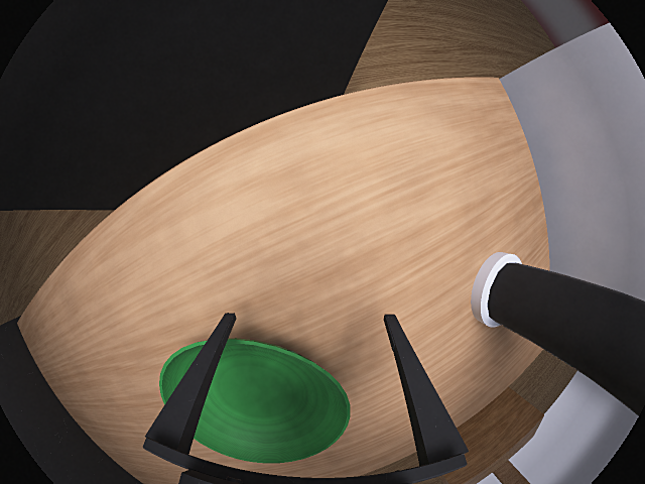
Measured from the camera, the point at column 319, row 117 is 17.2 cm away.
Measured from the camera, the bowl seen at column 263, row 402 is 18.7 cm away.
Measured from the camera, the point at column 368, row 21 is 33.4 cm away.
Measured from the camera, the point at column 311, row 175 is 17.6 cm away.
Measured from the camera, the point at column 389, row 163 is 18.3 cm away.
